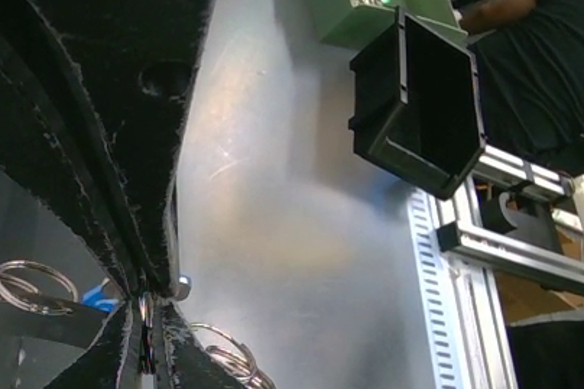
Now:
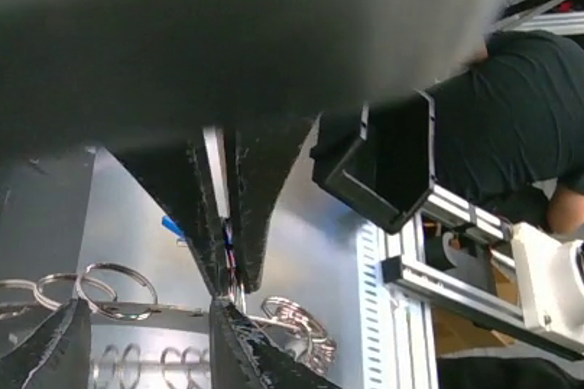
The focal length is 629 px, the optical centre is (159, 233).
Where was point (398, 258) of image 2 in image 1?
[453, 224]
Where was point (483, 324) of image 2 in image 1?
[552, 286]
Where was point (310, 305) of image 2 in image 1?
[365, 282]
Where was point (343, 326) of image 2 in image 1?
[402, 300]
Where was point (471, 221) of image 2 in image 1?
[528, 179]
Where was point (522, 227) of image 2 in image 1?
out of view
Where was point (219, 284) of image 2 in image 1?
moved
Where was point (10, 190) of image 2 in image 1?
hidden
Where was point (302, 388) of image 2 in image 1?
on the gripper
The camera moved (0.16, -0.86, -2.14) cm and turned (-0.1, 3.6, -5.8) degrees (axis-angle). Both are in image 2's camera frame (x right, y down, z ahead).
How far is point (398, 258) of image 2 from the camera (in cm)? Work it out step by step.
In image 1: (453, 224)
Lens distortion: small
With the camera's turn undone = (453, 224) rotated by (0.1, -3.6, 5.8) degrees = (406, 250)
Shift in x = 406 - 398 = 8 px, too small to triangulate
Estimated depth ≈ 70.5 cm
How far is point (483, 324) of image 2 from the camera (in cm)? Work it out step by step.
In image 1: (552, 286)
Lens distortion: small
With the camera's turn undone = (552, 286) rotated by (0.1, -3.6, 5.8) degrees = (492, 319)
Shift in x = 492 - 483 = 9 px, too small to triangulate
Estimated depth ≈ 80.2 cm
